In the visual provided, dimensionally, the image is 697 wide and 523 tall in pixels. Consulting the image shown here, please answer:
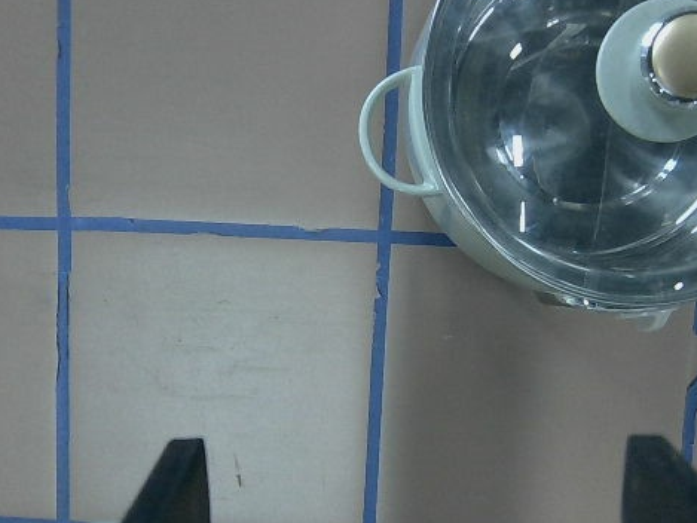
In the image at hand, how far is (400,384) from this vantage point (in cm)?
52.1

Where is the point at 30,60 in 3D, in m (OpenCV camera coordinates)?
(-0.231, -0.146, 0.516)

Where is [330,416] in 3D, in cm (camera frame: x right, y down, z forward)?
(-1.4, 11.8, 52.5)

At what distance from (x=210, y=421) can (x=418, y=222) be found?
218 millimetres

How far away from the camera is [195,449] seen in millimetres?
137

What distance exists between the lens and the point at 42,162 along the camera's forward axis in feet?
1.71

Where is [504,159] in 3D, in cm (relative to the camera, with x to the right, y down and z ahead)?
(10.6, -6.9, 47.4)

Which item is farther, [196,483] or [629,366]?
[629,366]

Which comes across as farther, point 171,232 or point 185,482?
point 171,232

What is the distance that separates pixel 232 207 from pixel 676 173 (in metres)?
0.31

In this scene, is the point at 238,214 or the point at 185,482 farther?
the point at 238,214

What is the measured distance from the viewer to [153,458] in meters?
0.53

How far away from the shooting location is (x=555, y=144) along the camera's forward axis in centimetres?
46.3

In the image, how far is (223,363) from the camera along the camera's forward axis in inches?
20.70

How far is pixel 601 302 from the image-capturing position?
1.242ft

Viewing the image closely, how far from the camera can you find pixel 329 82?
51.0cm

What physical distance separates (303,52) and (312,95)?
31 millimetres

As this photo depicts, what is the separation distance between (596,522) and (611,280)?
239mm

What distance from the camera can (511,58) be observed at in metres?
0.44

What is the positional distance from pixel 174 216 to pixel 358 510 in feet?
0.86

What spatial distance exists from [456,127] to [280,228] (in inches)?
7.06
